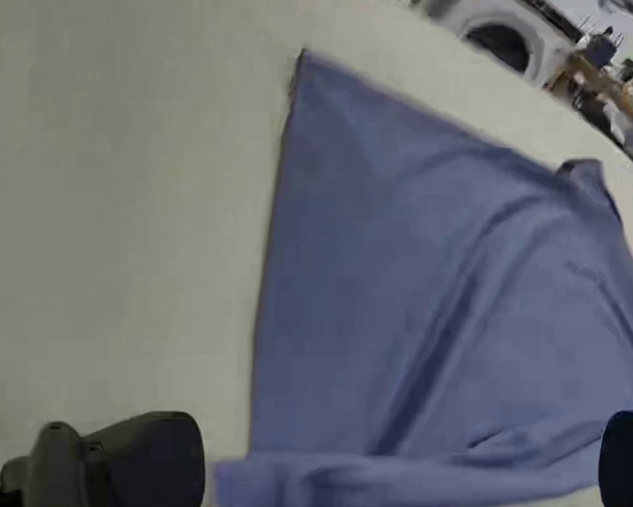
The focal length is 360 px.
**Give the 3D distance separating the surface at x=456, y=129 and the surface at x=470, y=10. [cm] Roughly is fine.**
124 cm

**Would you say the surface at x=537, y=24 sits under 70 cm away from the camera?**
nope

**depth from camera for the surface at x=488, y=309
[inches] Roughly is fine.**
11 in

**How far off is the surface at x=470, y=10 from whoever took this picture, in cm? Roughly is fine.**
122 cm

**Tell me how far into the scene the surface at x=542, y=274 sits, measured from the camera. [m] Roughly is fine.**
0.36 m

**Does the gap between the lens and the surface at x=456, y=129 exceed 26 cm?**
yep

